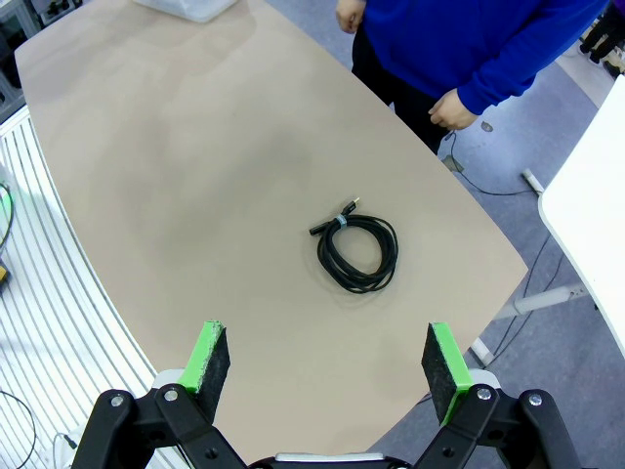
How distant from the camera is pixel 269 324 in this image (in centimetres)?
49.5

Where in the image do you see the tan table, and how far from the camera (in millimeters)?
(196,147), 565 millimeters

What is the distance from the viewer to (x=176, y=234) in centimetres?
51.5

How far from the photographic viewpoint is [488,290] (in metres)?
0.561

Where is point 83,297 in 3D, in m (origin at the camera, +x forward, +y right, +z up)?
(0.594, -0.457, -0.109)

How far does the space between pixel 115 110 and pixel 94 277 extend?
32.7 cm

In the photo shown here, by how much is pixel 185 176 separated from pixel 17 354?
0.541 meters

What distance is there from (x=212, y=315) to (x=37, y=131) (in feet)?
1.735

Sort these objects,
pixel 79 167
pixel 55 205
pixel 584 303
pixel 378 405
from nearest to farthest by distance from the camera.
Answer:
pixel 378 405, pixel 79 167, pixel 55 205, pixel 584 303

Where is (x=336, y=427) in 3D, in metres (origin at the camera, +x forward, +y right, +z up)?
(0.461, 0.033, -0.266)

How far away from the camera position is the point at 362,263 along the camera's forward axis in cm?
54.4

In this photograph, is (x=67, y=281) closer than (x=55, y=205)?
Yes

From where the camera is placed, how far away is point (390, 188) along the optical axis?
23.33 inches

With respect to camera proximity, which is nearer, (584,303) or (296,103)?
(296,103)

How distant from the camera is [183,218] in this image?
0.524 meters

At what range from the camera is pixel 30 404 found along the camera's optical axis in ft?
1.644

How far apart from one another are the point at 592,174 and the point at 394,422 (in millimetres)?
795

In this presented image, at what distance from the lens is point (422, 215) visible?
1.922ft
